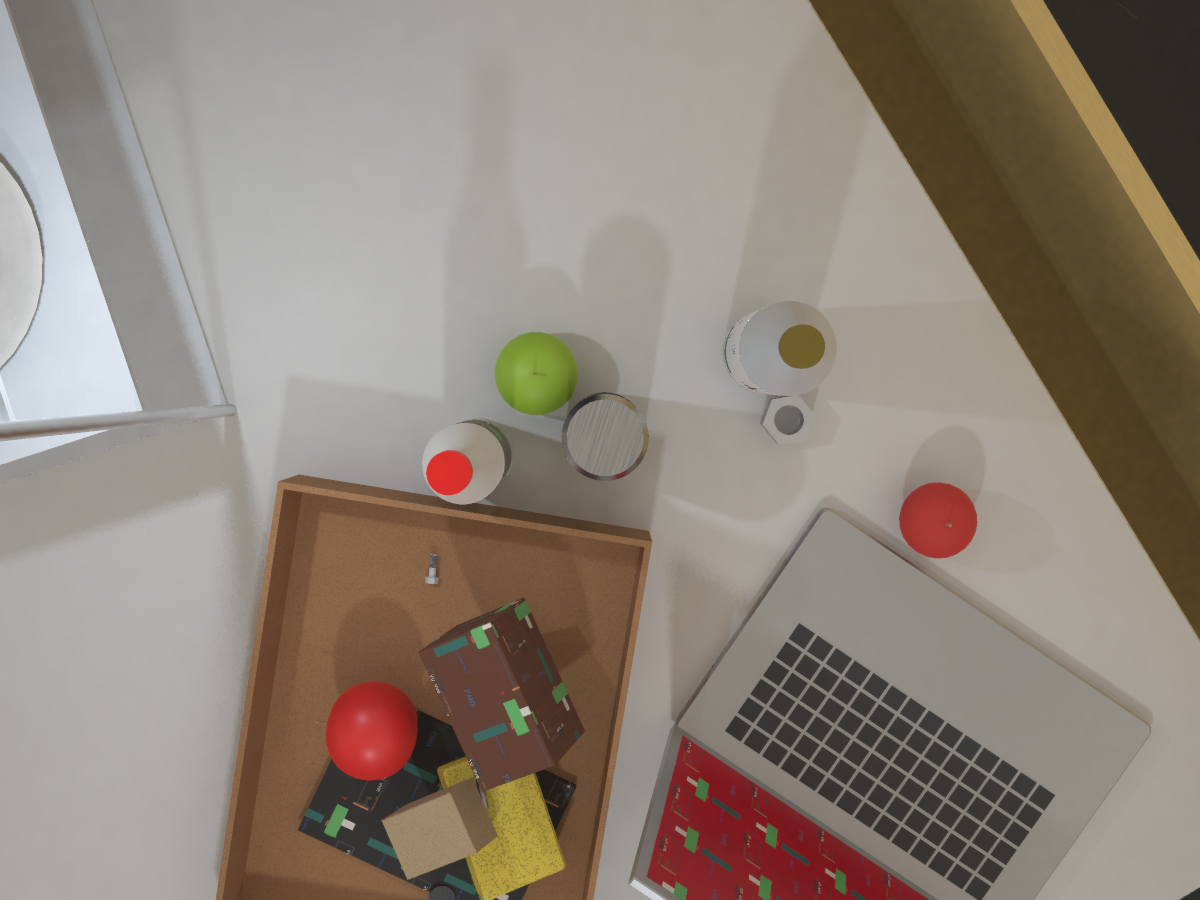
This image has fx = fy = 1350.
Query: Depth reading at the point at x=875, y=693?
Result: about 114.1 cm
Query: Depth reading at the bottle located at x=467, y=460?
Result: about 91.8 cm
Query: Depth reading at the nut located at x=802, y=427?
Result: about 112.1 cm
